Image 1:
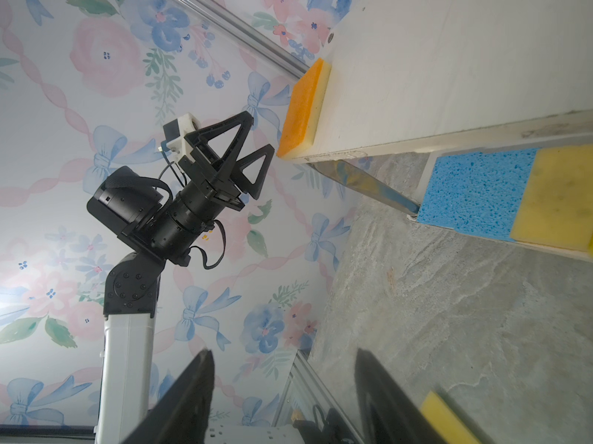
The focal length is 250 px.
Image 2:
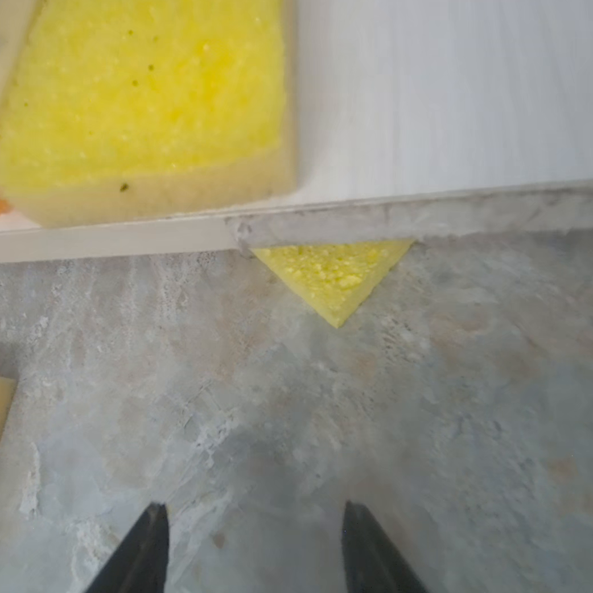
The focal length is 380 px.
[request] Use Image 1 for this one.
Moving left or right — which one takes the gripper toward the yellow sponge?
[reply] right
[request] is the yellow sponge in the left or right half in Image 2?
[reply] left
